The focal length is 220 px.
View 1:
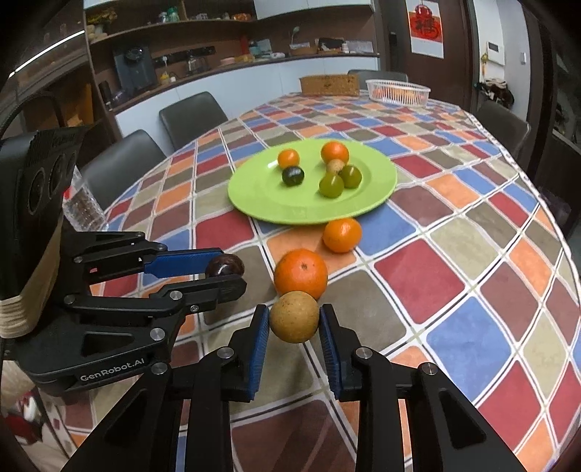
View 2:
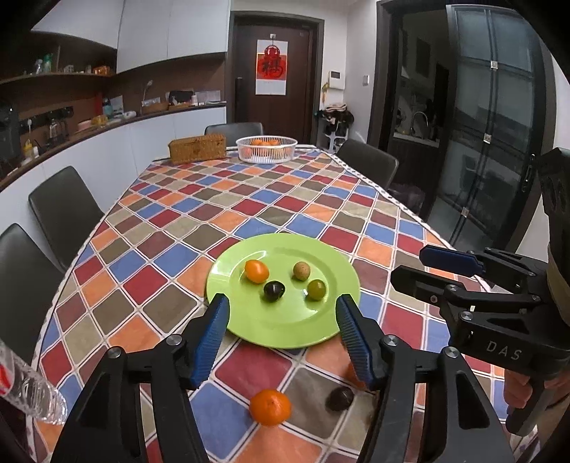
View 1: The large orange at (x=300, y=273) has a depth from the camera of fifteen centimetres.
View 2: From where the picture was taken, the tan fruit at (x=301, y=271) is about thirty-two centimetres away.
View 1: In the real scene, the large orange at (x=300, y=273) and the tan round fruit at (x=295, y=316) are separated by five centimetres, point to point.
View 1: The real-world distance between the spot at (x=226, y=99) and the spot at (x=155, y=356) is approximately one hundred fifty-five centimetres.
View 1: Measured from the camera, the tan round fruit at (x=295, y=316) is ten centimetres away.
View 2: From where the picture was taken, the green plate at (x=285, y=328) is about twenty-five centimetres away.
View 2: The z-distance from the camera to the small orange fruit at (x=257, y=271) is thirty-one centimetres.
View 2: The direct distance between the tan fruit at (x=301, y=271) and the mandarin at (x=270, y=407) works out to twenty centimetres.
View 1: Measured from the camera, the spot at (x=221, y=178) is thirty-four centimetres away.
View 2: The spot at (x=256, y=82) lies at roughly one hundred eighty-five centimetres from the camera.
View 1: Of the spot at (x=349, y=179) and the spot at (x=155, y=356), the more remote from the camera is the spot at (x=349, y=179).
